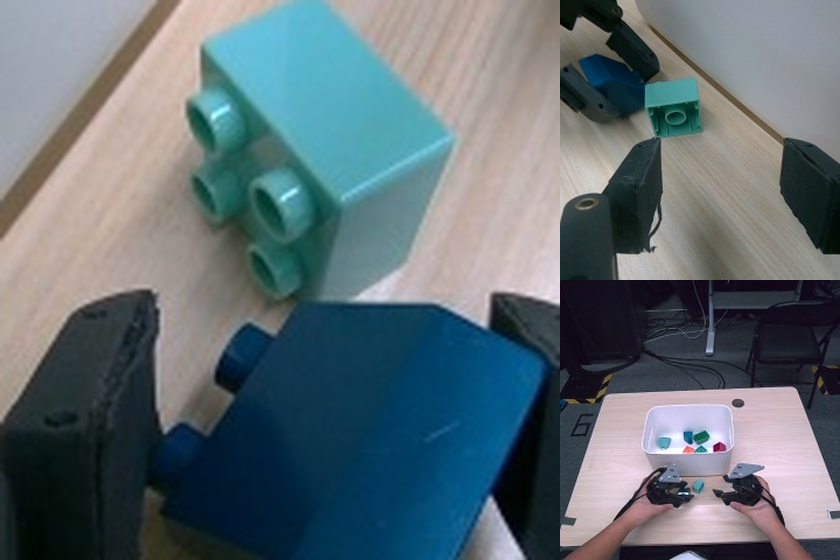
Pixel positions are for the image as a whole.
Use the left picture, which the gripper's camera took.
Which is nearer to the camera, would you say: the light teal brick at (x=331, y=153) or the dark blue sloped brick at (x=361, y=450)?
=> dark blue sloped brick
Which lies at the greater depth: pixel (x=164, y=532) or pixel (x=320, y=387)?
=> pixel (x=164, y=532)
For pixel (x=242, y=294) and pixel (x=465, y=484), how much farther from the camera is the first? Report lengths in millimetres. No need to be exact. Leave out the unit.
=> 57
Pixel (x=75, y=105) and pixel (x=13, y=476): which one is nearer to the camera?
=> pixel (x=13, y=476)
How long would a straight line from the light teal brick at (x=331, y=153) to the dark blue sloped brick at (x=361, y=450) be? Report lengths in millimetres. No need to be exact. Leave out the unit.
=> 44
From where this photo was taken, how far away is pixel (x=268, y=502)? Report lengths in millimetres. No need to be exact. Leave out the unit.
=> 71
